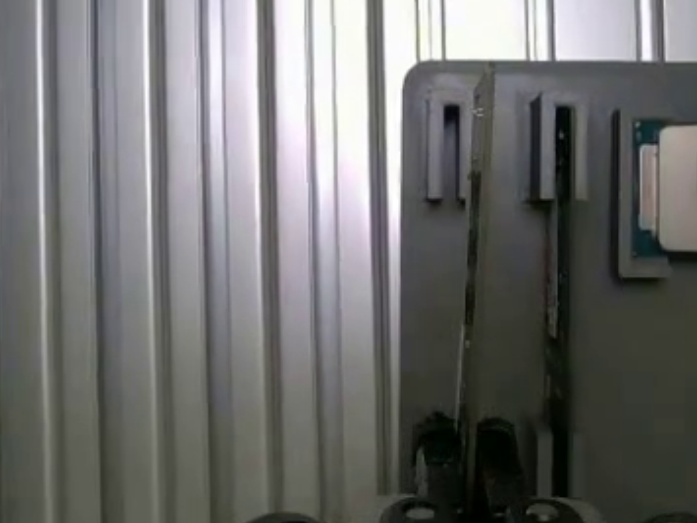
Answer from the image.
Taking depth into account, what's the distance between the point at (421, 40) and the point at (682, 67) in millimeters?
The distance is about 92 mm.
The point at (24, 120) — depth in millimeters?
The camera is 287 mm from the point at (24, 120).
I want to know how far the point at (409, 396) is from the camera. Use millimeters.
272 mm or so.
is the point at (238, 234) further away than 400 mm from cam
no
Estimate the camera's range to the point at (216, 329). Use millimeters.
About 284 mm.
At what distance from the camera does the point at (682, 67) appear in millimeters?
About 257 mm from the camera.
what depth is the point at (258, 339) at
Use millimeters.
I'd say 282 mm.
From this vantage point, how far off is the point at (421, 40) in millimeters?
Depth: 273 mm.
